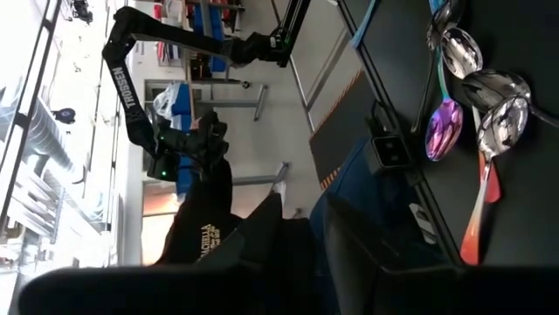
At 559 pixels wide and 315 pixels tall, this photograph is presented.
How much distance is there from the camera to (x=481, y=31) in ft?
0.865

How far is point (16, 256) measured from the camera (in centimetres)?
231.9

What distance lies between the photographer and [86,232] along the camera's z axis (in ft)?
10.633

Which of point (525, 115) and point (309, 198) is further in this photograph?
point (309, 198)

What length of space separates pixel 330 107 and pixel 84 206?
122.37 inches

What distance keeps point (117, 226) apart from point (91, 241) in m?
0.312

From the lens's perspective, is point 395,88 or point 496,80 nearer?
point 496,80

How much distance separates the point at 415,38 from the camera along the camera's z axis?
34.0cm

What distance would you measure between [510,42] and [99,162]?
411.2cm

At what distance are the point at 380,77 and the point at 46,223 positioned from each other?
344.7 cm

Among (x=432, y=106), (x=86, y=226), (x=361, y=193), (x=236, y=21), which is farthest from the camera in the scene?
(x=236, y=21)

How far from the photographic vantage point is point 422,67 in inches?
13.09

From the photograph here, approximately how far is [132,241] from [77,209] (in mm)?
732

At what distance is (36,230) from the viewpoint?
102.75 inches

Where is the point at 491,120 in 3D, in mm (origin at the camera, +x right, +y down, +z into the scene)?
(189, -33, 247)

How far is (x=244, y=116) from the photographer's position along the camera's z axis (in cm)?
396.9

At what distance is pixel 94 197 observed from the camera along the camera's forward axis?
3.417 metres

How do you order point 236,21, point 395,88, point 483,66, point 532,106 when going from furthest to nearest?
1. point 236,21
2. point 395,88
3. point 483,66
4. point 532,106

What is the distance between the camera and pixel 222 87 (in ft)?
12.354

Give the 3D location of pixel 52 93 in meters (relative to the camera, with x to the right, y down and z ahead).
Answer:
(-2.636, -0.758, 3.281)

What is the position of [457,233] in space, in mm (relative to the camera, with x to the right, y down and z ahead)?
(190, 79, 295)

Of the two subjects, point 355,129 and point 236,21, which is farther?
point 236,21

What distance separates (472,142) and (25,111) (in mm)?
3050
